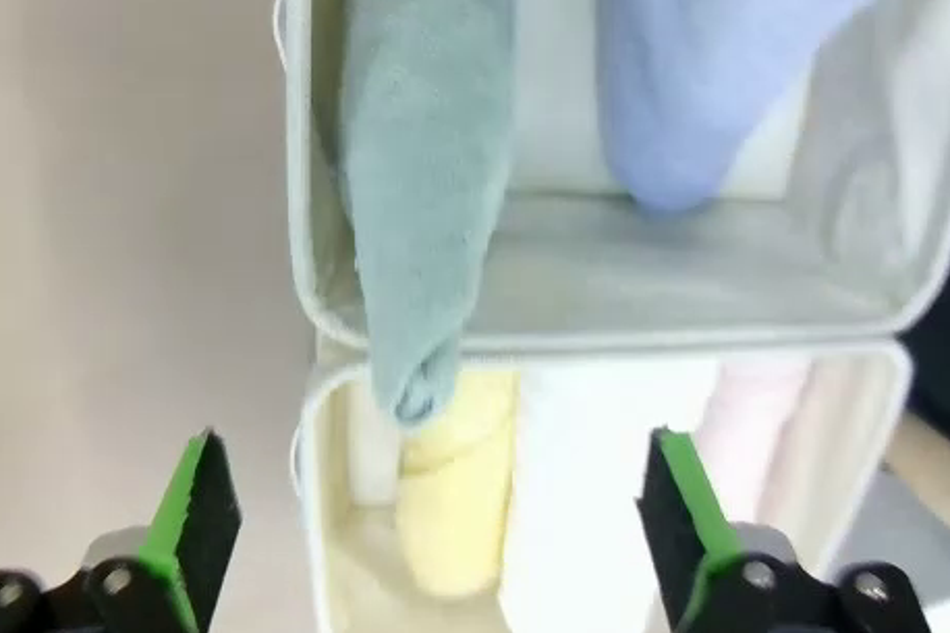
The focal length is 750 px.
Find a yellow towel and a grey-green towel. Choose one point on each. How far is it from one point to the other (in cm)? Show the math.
Yellow towel: at (453, 490), depth ≈ 39.5 cm
Grey-green towel: at (424, 129), depth ≈ 23.9 cm
Offset across the image ≈ 17.0 cm
Depth offset = 39.5 - 23.9 = 15.6 cm
Total distance = √(offset across the image² + depth offset²) = √(17.0² + 15.6²) = 23.1 cm
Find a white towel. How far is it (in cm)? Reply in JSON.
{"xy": [598, 511], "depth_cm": 34.0}
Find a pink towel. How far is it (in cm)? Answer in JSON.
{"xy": [751, 420], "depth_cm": 39.1}
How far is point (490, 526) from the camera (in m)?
0.405
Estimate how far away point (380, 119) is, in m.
0.245
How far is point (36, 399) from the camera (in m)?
0.440
